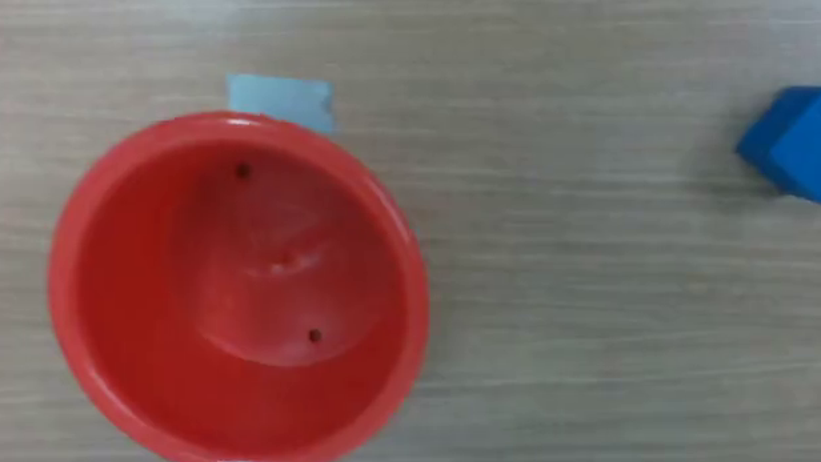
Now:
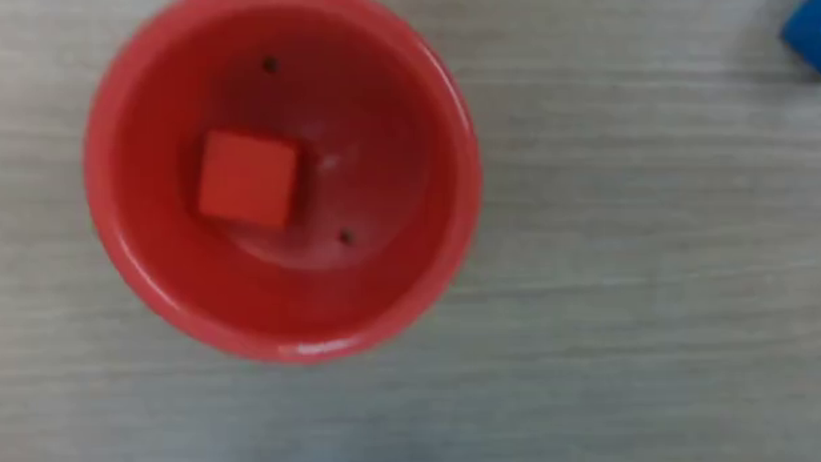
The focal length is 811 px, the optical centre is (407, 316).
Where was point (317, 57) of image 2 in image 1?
[286, 170]
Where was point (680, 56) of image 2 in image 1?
[635, 169]
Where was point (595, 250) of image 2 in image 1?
[557, 349]
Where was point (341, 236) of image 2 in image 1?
[310, 335]
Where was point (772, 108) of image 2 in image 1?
[726, 218]
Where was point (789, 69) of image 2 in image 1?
[745, 182]
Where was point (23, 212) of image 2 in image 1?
[6, 308]
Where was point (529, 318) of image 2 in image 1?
[495, 413]
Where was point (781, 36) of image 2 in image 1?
[736, 151]
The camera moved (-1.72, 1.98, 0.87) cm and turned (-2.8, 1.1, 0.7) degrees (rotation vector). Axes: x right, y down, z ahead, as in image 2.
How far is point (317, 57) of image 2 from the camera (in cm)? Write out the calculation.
Match in image 1: (286, 170)
Lens distortion: small
With the camera's turn undone = (286, 170) rotated by (2.8, -1.1, -0.7) degrees = (267, 130)
Disparity in y = 130 − 57 = 73 px
Pixels from centre = 130 − 316 = -186 px
Depth = (focal length × move down − pixels from centre × move ahead) / disparity = (811 × 1.98 − (-186) × 0.87) / 73 = (1605.78 − (-161.82)) / 73 = 1767.6 / 73 = 24.2 cm
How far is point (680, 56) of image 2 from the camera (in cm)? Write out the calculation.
Match in image 1: (635, 169)
Lens distortion: small
With the camera's turn undone = (635, 169) rotated by (2.8, -1.1, -0.7) degrees = (618, 126)
Disparity in y = 126 − 56 = 70 px
Pixels from centre = 126 − 316 = -190 px
Depth = (focal length × move down − pixels from centre × move ahead) / disparity = (811 × 1.98 − (-190) × 0.87) / 70 = (1605.78 − (-165.3)) / 70 = 1771.08 / 70 = 25.3 cm
